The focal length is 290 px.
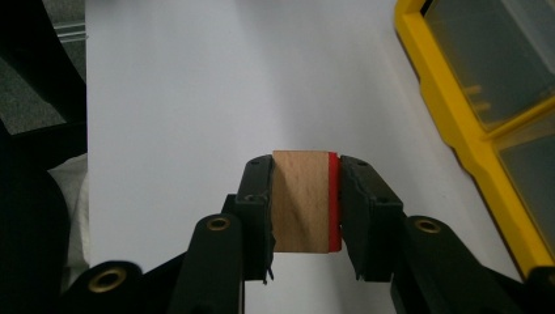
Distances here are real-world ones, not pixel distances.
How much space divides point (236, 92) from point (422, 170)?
162mm

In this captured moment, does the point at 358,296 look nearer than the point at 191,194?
Yes

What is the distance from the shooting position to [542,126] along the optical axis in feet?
0.536

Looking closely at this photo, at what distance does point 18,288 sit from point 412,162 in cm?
30.5

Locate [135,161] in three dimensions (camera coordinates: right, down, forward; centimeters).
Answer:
(-10.9, 0.4, 21.9)

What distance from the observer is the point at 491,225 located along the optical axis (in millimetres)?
207

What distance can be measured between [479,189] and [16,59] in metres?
0.505

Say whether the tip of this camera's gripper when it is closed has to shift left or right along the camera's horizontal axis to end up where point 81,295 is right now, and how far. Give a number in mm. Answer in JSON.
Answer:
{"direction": "left", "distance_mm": 44}

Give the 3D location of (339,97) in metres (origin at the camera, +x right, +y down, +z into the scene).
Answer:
(0.053, -0.050, 0.240)

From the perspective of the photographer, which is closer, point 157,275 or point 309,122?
point 157,275

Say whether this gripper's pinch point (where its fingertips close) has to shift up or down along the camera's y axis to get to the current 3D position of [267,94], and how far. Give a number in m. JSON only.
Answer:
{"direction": "up", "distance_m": 0.059}

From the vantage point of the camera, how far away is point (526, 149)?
0.579 ft

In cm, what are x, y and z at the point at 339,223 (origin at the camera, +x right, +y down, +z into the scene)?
(2.0, 2.1, 8.9)

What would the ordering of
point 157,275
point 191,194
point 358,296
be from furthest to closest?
point 191,194 → point 358,296 → point 157,275

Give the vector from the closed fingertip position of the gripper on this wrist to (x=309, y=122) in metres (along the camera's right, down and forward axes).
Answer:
(0.018, -0.035, 0.120)

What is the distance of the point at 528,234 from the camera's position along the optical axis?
0.181 metres

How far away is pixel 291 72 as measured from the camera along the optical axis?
24.7cm

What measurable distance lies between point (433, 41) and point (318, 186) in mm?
209

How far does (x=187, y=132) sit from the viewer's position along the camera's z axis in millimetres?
227

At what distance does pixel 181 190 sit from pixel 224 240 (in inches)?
6.38

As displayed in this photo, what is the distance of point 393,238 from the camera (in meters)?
0.071

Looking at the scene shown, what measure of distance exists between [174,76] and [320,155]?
196 millimetres

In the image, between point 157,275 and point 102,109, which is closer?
point 157,275

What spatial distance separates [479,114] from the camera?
0.203 meters

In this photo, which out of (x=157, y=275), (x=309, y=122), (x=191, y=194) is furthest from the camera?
(x=309, y=122)

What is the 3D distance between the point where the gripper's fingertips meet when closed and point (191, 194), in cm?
12.4

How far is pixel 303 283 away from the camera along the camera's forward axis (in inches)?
7.58
